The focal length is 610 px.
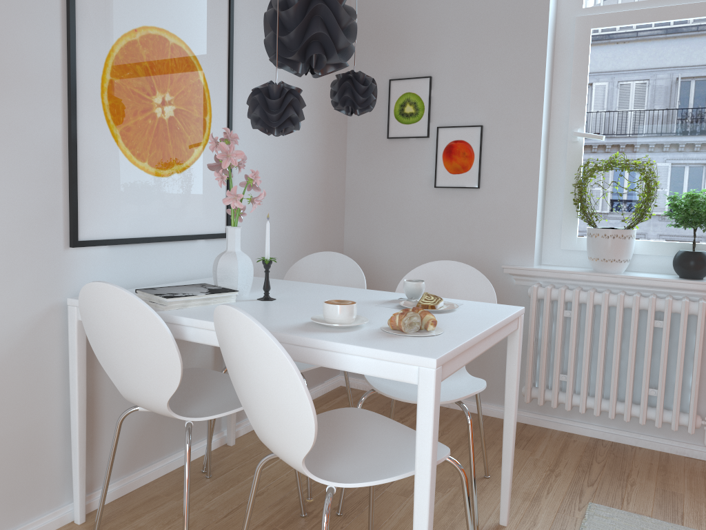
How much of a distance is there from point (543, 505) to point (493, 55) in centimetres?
211

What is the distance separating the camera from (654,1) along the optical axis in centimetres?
288

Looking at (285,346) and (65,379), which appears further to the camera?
(65,379)

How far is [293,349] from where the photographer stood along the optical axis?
156 cm

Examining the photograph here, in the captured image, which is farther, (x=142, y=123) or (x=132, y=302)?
(x=142, y=123)

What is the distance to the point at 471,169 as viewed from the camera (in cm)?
319

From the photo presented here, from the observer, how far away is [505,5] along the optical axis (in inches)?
120

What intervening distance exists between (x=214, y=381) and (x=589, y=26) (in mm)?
2454

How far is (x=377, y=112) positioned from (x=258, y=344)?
2.37 metres

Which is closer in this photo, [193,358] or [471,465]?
[471,465]

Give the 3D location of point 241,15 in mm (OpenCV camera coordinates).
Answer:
(-407, -1060, 2671)

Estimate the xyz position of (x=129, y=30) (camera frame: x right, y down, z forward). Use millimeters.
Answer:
(-721, -798, 2145)

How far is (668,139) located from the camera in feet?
9.45

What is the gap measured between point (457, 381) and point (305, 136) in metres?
1.53

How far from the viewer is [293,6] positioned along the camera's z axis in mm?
1798

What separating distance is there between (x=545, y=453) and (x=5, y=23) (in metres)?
2.66

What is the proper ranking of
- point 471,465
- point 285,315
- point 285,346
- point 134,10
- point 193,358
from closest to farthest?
point 285,346 → point 285,315 → point 471,465 → point 134,10 → point 193,358

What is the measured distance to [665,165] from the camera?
9.50ft

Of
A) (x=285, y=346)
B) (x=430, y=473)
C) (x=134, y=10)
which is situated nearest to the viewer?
(x=430, y=473)

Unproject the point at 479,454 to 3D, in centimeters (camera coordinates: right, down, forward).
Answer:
(65, 88, 273)

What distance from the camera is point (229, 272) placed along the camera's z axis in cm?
208

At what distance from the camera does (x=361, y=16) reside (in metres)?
3.45

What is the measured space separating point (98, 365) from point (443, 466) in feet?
4.78
